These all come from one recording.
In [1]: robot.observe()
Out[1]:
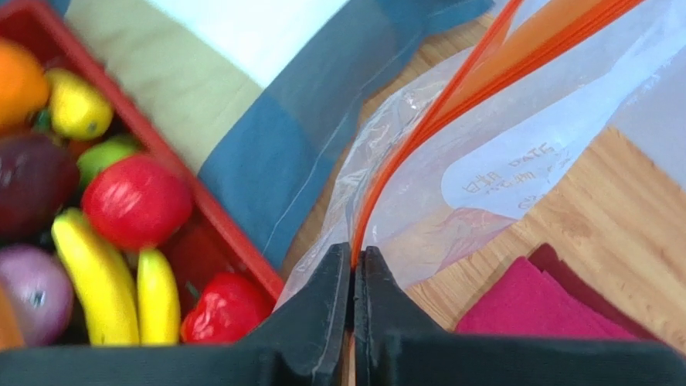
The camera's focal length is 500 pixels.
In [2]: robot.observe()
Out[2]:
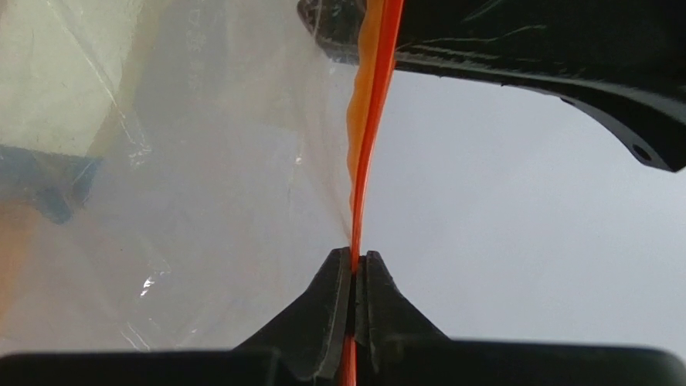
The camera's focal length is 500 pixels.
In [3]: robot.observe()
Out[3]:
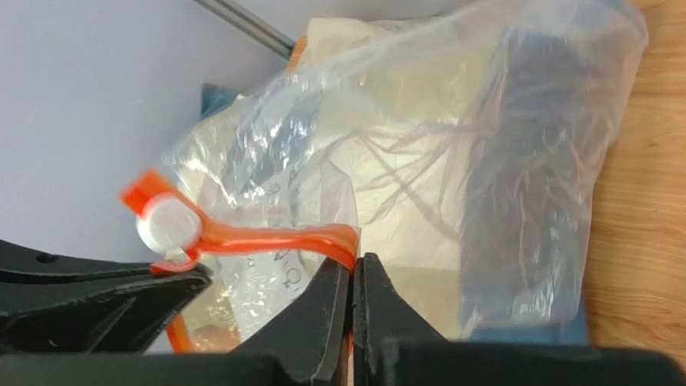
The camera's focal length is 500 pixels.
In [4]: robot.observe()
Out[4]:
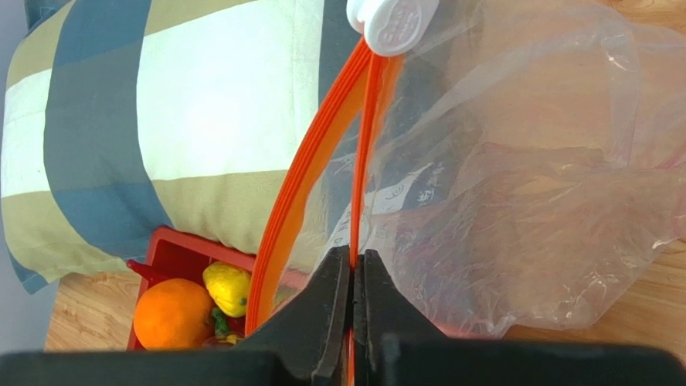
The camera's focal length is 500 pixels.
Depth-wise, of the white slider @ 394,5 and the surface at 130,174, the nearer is the white slider @ 394,5.
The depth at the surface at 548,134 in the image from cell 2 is 70.0cm.
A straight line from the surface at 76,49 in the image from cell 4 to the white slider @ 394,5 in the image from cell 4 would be 53.8cm long.
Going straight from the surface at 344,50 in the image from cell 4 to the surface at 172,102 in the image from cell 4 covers 16.6cm.
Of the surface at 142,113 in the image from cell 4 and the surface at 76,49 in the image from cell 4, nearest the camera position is the surface at 142,113 in the image from cell 4.
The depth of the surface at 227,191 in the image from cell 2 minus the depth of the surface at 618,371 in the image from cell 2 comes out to 48.5cm.
